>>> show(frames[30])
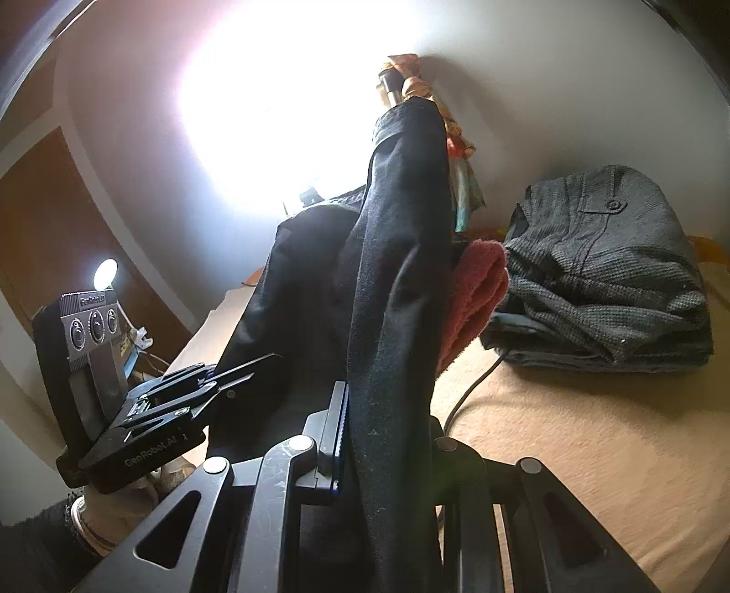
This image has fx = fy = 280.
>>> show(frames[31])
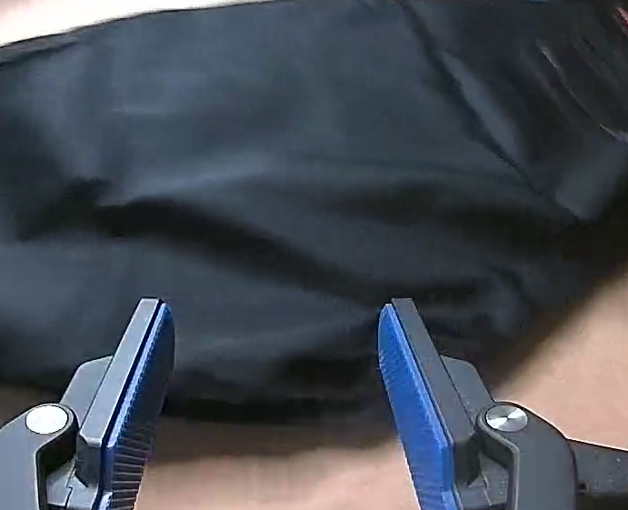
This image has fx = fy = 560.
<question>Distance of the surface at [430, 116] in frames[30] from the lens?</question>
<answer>9.6 cm</answer>
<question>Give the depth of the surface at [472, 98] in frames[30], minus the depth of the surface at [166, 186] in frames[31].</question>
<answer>6.7 cm</answer>
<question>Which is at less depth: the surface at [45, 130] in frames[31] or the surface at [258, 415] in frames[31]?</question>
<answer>the surface at [258, 415] in frames[31]</answer>
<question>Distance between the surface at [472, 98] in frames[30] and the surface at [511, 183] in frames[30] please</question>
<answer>14.0 cm</answer>
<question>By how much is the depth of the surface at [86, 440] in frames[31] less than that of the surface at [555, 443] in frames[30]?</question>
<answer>9.6 cm</answer>
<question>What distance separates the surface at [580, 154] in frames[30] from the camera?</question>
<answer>26.4 cm</answer>
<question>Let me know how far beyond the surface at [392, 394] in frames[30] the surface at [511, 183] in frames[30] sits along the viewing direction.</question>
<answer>27.1 cm</answer>
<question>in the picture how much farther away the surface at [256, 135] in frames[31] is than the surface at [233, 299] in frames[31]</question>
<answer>5.1 cm</answer>
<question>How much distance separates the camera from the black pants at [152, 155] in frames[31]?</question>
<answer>23.8 cm</answer>
